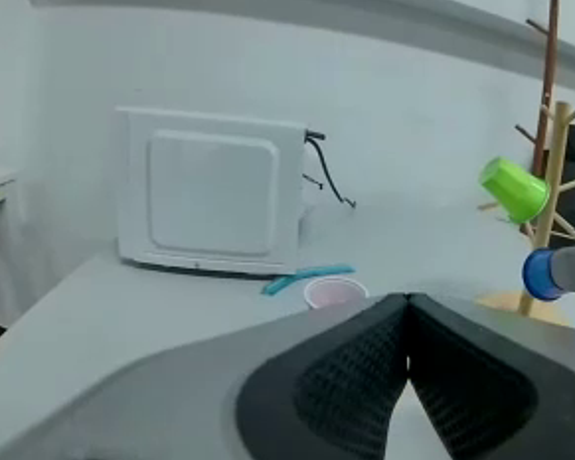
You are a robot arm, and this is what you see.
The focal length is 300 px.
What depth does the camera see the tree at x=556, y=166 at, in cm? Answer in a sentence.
The range from the camera to the tree at x=556, y=166 is 27.7cm.
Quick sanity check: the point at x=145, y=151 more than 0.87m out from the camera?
No
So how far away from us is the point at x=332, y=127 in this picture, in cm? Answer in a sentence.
From the viewpoint of this photo, the point at x=332, y=127 is 98.7cm away.
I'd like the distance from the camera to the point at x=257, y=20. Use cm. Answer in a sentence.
The camera is separated from the point at x=257, y=20 by 88.0cm.
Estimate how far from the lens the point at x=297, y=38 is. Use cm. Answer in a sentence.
From where the picture was taken, the point at x=297, y=38 is about 89.1cm away.
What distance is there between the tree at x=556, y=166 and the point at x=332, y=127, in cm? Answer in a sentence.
The vector from the tree at x=556, y=166 to the point at x=332, y=127 has a length of 78.9cm.
